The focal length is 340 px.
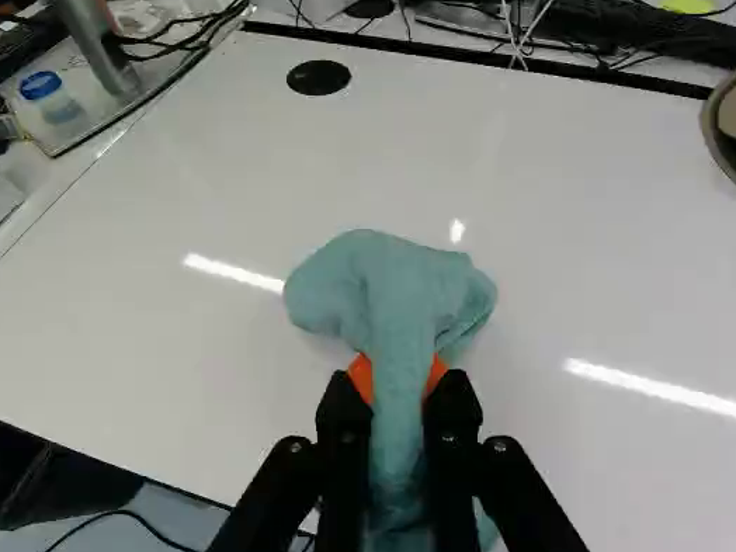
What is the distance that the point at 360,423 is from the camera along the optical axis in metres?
0.12

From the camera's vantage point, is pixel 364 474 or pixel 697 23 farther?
pixel 697 23

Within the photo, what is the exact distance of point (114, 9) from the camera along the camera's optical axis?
0.78 meters

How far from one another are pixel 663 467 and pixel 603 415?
0.05 metres

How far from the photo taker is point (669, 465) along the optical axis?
205 millimetres

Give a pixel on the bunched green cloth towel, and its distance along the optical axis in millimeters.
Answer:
[385,291], 151 millimeters

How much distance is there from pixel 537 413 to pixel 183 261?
1.106ft

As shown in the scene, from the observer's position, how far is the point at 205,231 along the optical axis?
35.5cm

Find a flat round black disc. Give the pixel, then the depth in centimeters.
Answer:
(319, 77), 49.9 centimeters

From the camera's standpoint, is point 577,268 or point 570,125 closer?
point 577,268

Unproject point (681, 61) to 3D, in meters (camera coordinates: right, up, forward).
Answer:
(0.468, 0.322, 0.477)

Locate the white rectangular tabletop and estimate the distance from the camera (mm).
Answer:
(593, 263), 302 mm

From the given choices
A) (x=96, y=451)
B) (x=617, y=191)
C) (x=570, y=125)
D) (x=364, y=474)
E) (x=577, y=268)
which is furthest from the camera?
(x=570, y=125)

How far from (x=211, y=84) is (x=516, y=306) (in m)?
0.50

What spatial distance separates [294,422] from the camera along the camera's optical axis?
0.24 meters

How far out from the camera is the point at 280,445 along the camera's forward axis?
12.1cm

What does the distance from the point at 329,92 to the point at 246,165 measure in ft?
0.54

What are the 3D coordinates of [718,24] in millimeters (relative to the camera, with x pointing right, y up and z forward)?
(548, 396, 490)

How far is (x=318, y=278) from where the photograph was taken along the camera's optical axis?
19.4cm

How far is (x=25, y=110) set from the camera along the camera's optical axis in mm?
577
